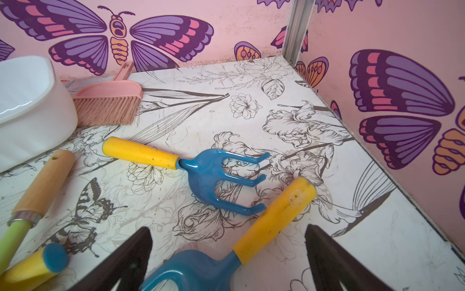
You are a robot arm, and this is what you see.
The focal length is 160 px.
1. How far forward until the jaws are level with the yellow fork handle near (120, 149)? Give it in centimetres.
11.9
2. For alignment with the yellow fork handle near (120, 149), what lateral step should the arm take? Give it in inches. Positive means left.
5.5
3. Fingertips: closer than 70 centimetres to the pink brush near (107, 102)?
Yes
